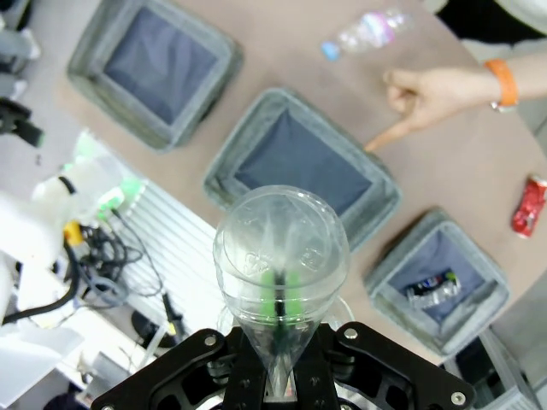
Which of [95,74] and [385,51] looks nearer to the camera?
[385,51]

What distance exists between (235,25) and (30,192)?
6.755 feet

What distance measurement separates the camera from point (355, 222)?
57.1cm

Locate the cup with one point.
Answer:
(280, 251)

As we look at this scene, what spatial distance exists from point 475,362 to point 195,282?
5.758 feet

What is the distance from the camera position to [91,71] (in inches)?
20.66

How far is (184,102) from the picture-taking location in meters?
0.54

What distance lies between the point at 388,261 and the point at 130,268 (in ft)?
2.40

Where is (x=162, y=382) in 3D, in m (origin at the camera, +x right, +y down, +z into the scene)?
(-0.034, 0.053, 0.083)

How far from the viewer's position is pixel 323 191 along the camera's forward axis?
0.57m

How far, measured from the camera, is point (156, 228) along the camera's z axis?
2.675ft

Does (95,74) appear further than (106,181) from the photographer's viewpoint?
No

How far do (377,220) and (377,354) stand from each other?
448 mm

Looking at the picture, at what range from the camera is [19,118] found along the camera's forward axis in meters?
0.28

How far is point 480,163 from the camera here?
0.51m

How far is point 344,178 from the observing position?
1.827 feet

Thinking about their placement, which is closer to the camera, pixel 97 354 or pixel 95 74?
pixel 95 74

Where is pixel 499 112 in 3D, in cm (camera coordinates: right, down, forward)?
(43.7, -19.0, 46.8)
